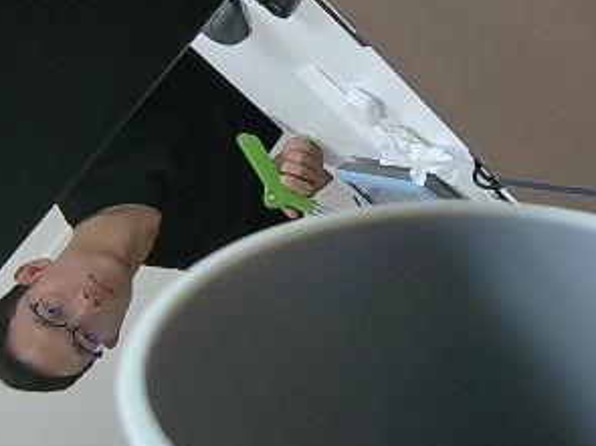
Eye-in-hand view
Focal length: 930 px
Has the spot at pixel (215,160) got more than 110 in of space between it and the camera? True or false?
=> False
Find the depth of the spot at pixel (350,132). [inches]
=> 50.8 in
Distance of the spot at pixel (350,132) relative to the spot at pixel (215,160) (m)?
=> 0.391 m
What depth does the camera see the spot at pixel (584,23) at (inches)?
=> 21.0 in
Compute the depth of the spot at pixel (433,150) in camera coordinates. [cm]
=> 113.9 cm
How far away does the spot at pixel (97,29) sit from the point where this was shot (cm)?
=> 67.7 cm
